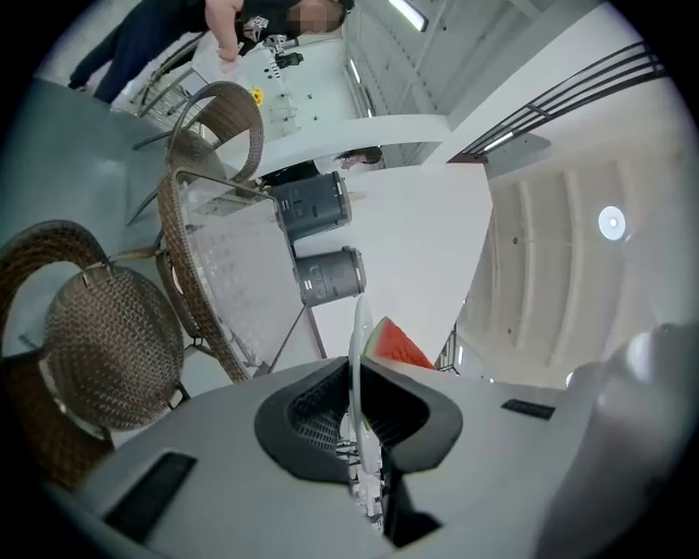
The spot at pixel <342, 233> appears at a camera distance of 228.5 centimetres.
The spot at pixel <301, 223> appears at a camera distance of 156.2 centimetres.
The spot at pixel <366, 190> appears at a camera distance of 216.1 centimetres.
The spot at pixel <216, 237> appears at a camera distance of 35.4 centimetres.
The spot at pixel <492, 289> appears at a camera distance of 496.6 centimetres.
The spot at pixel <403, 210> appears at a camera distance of 222.6 centimetres.
